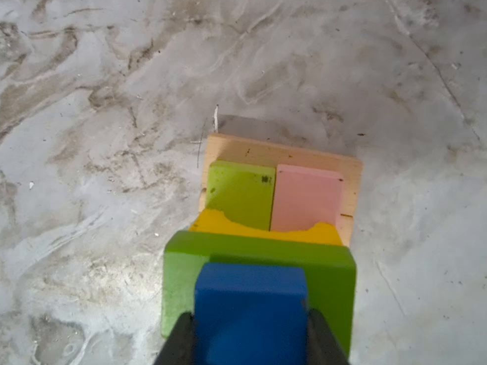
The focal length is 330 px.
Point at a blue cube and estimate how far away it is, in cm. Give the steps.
Position in the image: (249, 298)
Edge pixels: (196, 329), (306, 334)
Apparent span = √((306 − 196)² + (334 − 329)²) = 110 px
True span ≈ 2.8 cm
Distance = focal length × true span ÷ apparent span = 330 × 2.8 ÷ 110 = 8.4 cm
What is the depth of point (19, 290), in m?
0.19
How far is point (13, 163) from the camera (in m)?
0.19
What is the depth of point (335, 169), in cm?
15.4
